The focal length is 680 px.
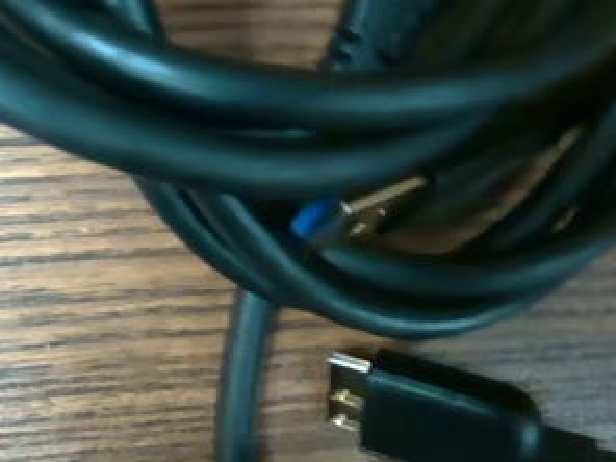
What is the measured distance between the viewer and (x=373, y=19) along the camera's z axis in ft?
0.292

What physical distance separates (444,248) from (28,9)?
0.212 ft

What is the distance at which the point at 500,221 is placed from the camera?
0.094 metres

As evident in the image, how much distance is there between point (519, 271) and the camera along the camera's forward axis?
0.088 m

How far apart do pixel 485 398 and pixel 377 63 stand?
1.80 inches

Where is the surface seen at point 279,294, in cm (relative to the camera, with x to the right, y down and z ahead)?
(-0.4, 0.8, 8.3)

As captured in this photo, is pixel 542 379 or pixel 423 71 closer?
pixel 423 71

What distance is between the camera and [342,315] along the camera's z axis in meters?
0.083

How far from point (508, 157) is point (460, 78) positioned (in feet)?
0.082

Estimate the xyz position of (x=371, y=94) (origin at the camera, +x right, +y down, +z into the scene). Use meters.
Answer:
(0.006, -0.013, 0.068)

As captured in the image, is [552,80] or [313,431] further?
[313,431]

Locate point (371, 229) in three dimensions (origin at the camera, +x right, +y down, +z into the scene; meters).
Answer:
(0.008, 0.000, 0.084)

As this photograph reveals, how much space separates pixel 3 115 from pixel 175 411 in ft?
0.169

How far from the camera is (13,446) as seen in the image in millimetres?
90

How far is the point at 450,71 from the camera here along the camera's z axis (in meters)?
0.072

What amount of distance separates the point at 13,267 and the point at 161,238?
20mm

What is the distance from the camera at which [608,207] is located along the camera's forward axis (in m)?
0.093

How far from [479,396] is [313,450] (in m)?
0.026

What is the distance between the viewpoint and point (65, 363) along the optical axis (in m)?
0.091

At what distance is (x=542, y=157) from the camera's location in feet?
0.337
